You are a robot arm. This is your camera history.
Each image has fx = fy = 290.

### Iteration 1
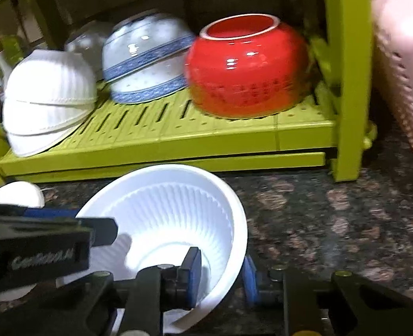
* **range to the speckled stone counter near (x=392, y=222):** 0.191m.
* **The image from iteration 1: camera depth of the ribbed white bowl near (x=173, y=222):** 0.186m.

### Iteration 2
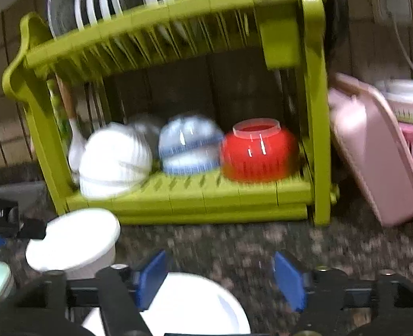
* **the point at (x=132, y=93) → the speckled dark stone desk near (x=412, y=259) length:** 0.625m.
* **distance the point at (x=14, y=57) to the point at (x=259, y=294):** 0.873m.
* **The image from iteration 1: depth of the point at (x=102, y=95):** 0.357m.
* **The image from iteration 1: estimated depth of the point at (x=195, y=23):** 0.437m.
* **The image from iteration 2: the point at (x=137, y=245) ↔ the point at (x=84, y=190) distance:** 0.128m.
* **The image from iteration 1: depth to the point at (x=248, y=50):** 0.209m.
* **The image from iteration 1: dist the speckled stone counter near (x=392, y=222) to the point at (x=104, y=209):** 0.211m.
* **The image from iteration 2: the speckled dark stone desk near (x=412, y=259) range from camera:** 0.256m.
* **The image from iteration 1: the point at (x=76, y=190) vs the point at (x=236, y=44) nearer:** The point at (x=236, y=44).
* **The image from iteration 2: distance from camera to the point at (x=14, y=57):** 0.685m.
